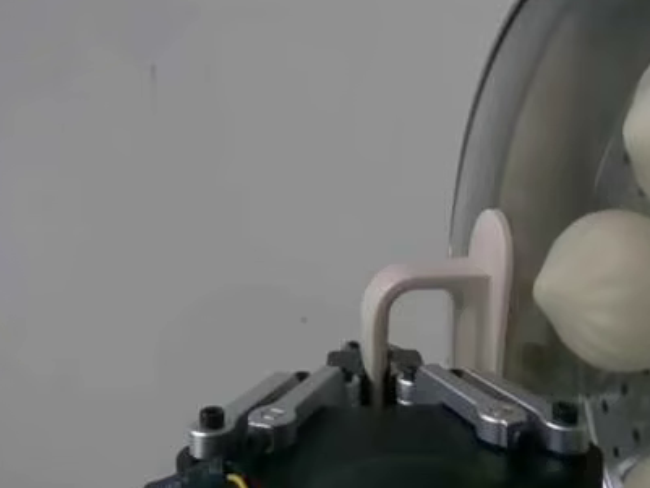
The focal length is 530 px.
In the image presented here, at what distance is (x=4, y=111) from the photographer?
47.9cm

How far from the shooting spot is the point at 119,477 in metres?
0.517

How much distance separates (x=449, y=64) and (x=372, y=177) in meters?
0.123

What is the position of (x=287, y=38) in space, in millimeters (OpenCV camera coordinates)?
(-32, -180, 463)

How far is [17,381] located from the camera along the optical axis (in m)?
0.512

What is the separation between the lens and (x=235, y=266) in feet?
1.616

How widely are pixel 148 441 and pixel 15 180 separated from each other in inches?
10.64

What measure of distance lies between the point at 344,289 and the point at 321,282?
22mm

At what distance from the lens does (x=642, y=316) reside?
0.223 meters

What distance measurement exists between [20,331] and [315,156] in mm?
320

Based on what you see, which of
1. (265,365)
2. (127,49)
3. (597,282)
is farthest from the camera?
(265,365)

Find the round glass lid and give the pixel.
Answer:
(501,122)

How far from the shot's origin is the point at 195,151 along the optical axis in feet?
1.561

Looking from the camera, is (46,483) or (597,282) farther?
(46,483)

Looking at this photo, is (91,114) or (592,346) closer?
(592,346)

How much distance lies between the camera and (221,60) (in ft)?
1.524

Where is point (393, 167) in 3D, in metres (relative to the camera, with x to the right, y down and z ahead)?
(0.062, -0.070, 0.484)

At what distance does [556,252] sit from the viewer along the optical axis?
0.845ft
